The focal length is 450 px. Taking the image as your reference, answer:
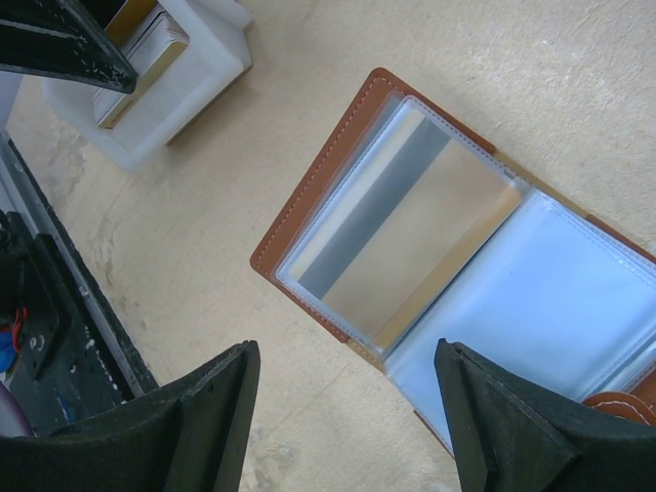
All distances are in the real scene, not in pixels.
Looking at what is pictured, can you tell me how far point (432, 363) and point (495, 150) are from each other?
0.088 metres

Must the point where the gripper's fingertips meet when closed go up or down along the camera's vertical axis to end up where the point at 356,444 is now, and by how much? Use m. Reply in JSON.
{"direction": "down", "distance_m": 0.065}

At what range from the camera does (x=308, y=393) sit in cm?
22.7

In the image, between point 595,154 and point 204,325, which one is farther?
point 204,325

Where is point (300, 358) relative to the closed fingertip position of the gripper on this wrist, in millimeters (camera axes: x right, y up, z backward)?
(-21, -30, -86)

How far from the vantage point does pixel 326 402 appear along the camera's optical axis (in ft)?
0.719

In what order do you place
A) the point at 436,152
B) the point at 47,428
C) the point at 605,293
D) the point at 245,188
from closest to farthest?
the point at 605,293, the point at 436,152, the point at 245,188, the point at 47,428

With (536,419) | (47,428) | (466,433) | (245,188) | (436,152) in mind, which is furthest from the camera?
(47,428)

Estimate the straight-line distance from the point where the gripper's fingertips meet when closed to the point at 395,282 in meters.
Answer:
0.040

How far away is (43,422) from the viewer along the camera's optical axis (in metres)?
0.395

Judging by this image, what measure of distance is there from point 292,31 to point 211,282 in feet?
0.534

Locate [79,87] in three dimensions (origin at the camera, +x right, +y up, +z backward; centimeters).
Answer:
(-15.9, 10.1, -29.3)

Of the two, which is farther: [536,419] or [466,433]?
[466,433]

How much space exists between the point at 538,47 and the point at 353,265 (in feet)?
0.385

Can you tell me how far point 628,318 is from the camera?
0.134 metres

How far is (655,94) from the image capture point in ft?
0.487

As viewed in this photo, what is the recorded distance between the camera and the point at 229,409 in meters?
0.107

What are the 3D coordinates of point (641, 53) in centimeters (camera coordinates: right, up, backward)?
(11.3, 6.9, -15.3)

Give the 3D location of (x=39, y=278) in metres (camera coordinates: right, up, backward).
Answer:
(-0.264, -0.030, -0.421)

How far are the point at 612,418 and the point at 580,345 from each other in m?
0.083

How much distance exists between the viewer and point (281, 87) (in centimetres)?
27.2

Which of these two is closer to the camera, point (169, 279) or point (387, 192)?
point (387, 192)

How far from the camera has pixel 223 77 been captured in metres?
0.266

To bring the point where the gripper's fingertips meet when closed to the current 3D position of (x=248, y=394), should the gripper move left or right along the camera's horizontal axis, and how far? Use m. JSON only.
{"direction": "left", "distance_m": 0.030}

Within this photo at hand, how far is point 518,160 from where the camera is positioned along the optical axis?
6.92 inches

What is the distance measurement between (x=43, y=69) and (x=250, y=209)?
0.128 metres

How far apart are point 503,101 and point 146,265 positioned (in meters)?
0.272
